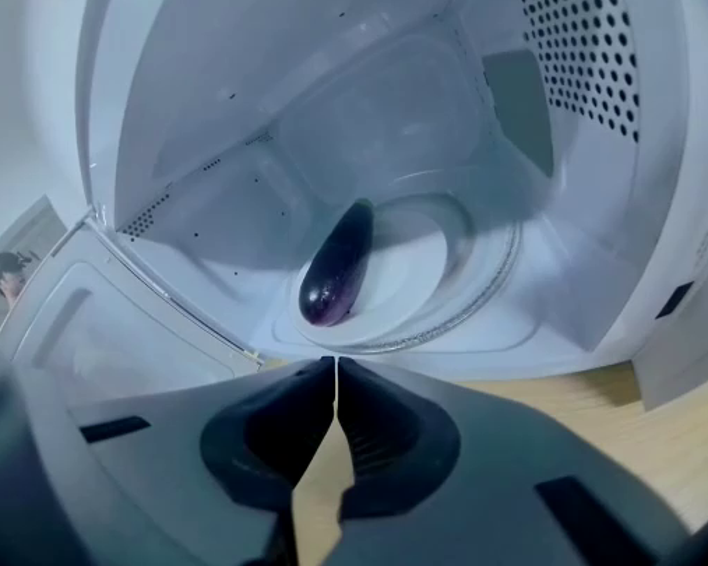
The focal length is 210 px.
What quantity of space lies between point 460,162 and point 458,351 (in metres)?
0.233

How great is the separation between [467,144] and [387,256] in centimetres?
18.0

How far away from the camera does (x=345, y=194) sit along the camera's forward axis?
32.2cm

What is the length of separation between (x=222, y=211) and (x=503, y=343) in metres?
0.289

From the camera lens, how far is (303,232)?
1.065 ft

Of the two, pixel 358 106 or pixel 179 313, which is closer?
pixel 179 313

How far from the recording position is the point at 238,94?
0.128m

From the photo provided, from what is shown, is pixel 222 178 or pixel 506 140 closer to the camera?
pixel 506 140

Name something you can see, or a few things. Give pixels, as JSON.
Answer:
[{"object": "dark purple eggplant", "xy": [335, 264]}, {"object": "round glass plate", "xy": [472, 259]}]

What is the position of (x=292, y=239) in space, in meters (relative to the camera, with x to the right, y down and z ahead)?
(-0.094, -0.066, 0.309)

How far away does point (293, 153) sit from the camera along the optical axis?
0.283 meters

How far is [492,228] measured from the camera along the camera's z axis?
15.8cm

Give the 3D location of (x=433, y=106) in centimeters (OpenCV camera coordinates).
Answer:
(9.9, -20.1, 19.0)

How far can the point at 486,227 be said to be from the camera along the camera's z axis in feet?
0.534

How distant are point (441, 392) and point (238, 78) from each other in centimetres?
24.3

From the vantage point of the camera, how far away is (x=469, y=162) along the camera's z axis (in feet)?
0.722

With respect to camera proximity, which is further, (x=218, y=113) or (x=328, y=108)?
(x=328, y=108)

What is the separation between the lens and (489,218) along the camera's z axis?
0.165 m
